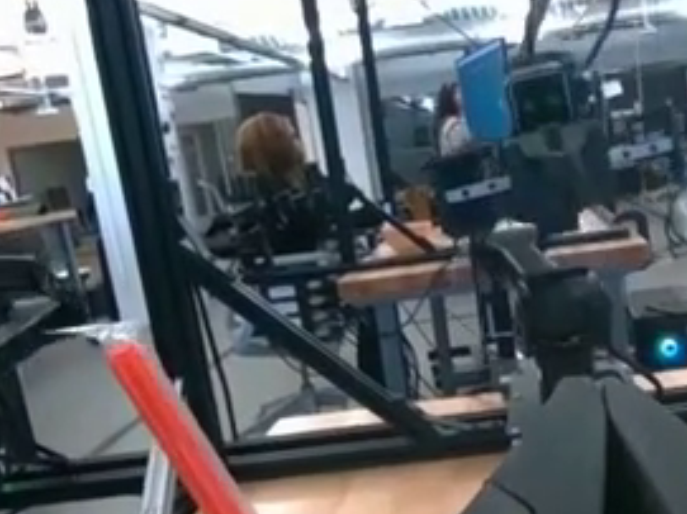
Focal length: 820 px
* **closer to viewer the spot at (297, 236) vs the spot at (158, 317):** spot at (158, 317)
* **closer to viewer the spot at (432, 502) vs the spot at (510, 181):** spot at (510, 181)
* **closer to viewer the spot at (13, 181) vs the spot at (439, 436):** spot at (439, 436)
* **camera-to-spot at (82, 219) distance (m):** 5.17
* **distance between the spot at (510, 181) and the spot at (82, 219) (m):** 4.83
